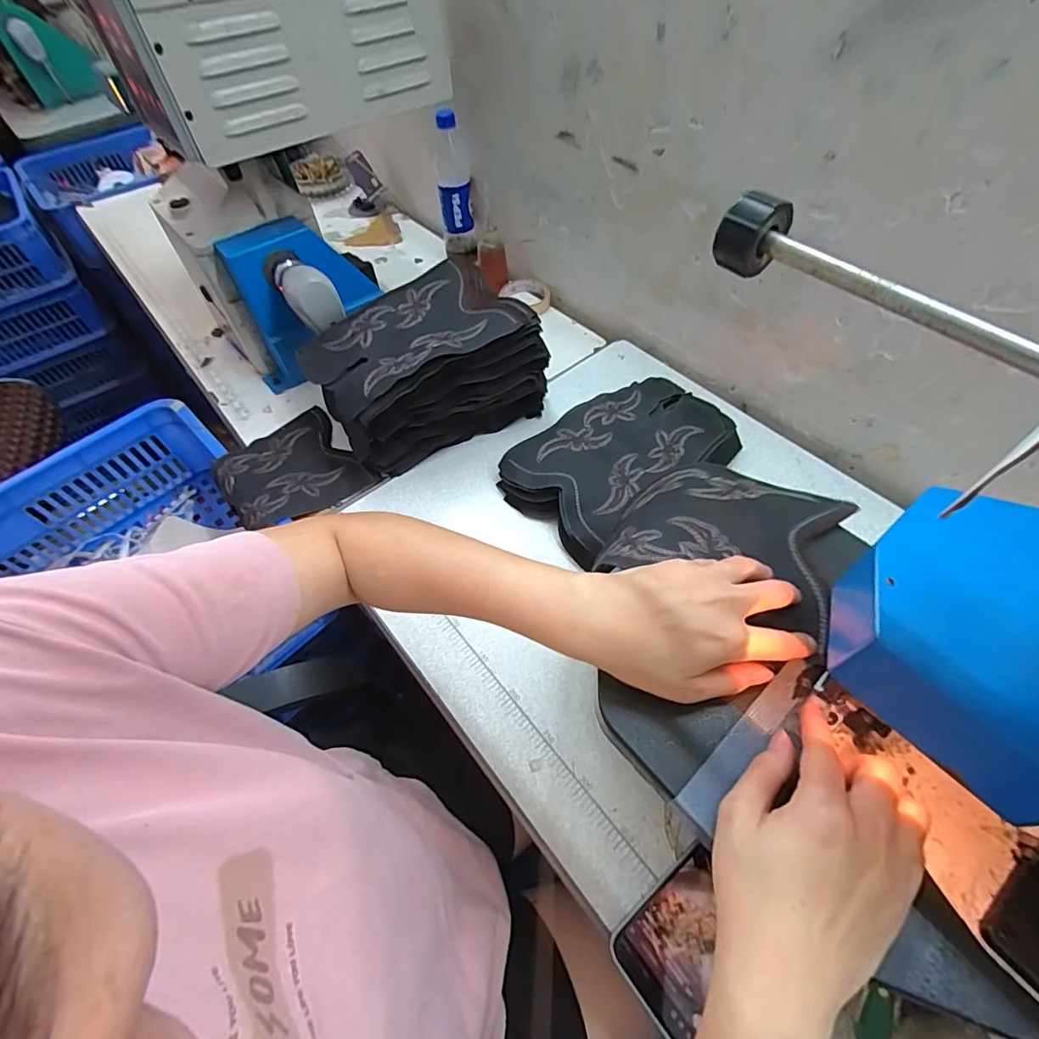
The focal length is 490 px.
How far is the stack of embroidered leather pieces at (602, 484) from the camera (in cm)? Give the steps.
Edges: (531, 517), (692, 394)
Real size ≈ 26.0 cm
Apparent size = sqrt((692 - 531)^2 + (517 - 394)^2) = 203 px
Distance from the camera = focal length * real size / apparent size = 490 * 26.0 / 203 = 62.8 cm
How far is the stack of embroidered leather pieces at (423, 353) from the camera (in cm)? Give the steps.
Edges: (336, 422), (534, 310)
Real size ≈ 29.6 cm
Apparent size = sqrt((534 - 336)^2 + (422 - 310)^2) = 227 px
Distance from the camera = focal length * real size / apparent size = 490 * 29.6 / 227 = 63.9 cm
